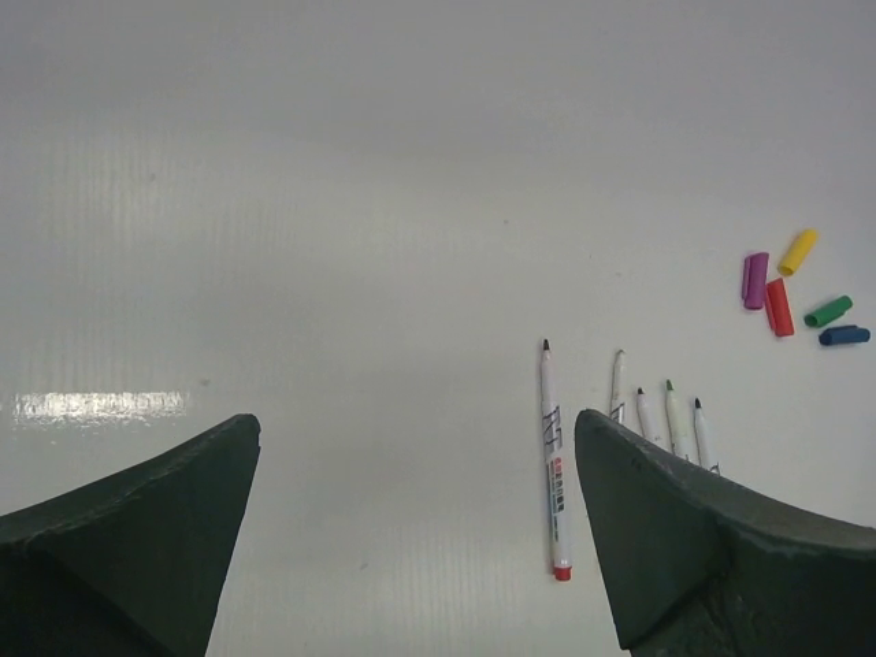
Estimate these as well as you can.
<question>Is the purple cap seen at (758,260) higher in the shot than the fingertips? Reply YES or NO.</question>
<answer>YES</answer>
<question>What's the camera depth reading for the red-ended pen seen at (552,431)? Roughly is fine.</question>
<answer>31 cm</answer>
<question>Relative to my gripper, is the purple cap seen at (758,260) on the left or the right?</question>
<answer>right</answer>
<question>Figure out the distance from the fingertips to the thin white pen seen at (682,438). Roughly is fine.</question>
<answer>25 cm</answer>
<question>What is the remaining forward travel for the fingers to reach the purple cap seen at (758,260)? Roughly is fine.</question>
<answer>21 cm</answer>
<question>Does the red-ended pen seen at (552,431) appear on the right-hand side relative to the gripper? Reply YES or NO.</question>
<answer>YES</answer>
